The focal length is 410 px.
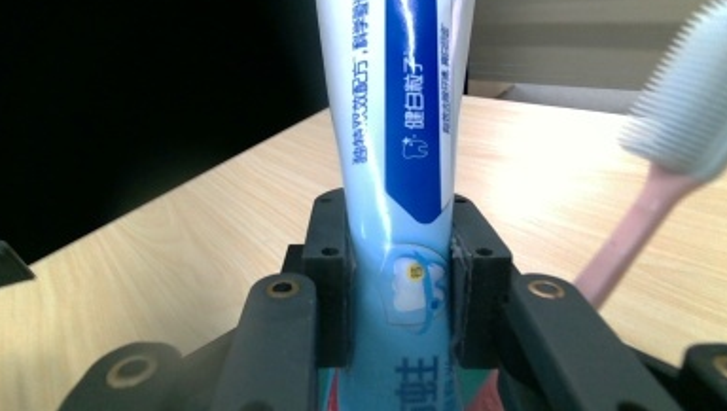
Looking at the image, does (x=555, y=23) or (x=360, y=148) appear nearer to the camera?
(x=360, y=148)

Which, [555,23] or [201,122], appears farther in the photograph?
[555,23]

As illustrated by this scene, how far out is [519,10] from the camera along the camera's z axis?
51.45 inches

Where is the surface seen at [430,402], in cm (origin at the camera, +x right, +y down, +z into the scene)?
(1.3, 3.8, 8.1)

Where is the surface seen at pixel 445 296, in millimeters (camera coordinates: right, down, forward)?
(16, 18, 82)

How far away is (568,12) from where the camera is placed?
121.3 cm

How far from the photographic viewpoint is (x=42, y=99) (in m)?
0.76

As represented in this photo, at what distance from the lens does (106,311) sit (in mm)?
303

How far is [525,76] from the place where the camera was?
1.42m

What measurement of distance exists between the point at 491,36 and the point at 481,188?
1.29 metres

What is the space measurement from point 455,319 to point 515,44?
1.50 m

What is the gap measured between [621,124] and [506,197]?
0.455 ft

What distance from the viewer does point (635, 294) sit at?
215 millimetres

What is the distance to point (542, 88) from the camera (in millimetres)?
1394

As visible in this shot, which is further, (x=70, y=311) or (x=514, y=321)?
(x=70, y=311)

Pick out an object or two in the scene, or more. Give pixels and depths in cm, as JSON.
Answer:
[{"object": "tube", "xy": [406, 161], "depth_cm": 7.6}, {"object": "toothbrush", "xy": [680, 122], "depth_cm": 7.5}]

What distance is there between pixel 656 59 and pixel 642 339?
4.067ft

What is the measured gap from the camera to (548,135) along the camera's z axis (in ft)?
1.20
